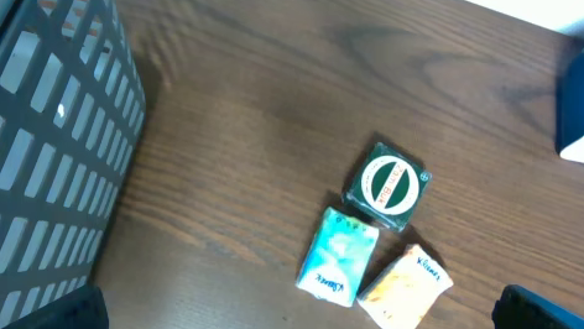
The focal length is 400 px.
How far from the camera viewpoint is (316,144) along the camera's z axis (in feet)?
1.33

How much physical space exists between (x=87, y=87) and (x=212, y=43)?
21.3 cm

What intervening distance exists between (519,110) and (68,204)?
440 millimetres

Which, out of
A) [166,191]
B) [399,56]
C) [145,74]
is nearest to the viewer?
[166,191]

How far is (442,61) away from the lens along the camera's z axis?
0.44 metres

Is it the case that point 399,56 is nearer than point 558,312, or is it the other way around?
point 558,312

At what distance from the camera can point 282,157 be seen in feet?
1.31

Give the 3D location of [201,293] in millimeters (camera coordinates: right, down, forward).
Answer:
(-82, 117, 363)

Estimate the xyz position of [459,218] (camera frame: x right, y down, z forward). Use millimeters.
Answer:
(169, 54, 403)

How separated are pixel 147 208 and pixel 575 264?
430 millimetres

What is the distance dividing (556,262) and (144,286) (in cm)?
40.3

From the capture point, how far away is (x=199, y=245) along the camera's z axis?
373 mm

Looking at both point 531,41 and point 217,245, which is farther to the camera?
point 531,41

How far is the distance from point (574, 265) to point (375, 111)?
257mm

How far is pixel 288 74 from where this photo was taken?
42.2 cm

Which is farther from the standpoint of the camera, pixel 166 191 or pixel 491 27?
pixel 491 27

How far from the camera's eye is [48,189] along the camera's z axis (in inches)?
8.52

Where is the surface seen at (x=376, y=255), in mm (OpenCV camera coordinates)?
(82, 88, 386)

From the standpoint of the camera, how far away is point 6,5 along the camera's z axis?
0.12 metres

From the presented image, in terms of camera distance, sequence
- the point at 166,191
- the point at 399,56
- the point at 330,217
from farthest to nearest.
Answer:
the point at 399,56 → the point at 166,191 → the point at 330,217

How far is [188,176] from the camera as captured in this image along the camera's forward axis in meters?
0.39

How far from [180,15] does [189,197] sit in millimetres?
195

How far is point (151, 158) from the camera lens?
38.8cm
